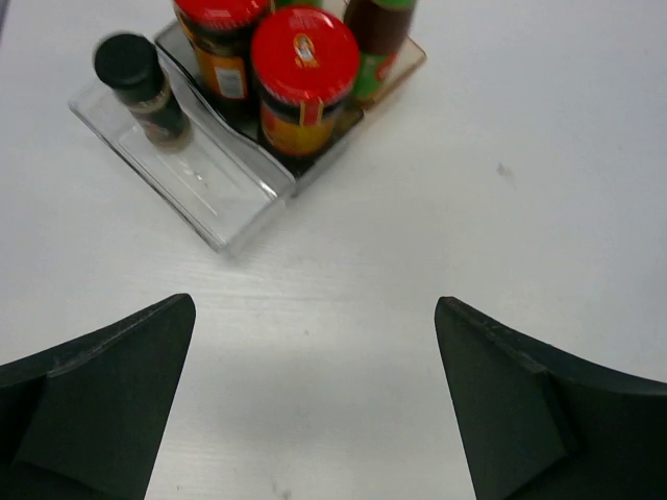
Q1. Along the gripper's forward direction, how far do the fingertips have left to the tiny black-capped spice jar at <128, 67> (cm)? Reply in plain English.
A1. Ignoring sideways offset, the tiny black-capped spice jar at <128, 67> is ahead of the fingertips along the gripper's axis by 17.6 centimetres.

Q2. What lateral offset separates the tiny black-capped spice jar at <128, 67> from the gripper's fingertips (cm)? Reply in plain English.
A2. The arm's lateral step to align the jaws with the tiny black-capped spice jar at <128, 67> is 12.4 centimetres left.

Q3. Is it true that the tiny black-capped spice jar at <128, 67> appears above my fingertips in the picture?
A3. Yes.

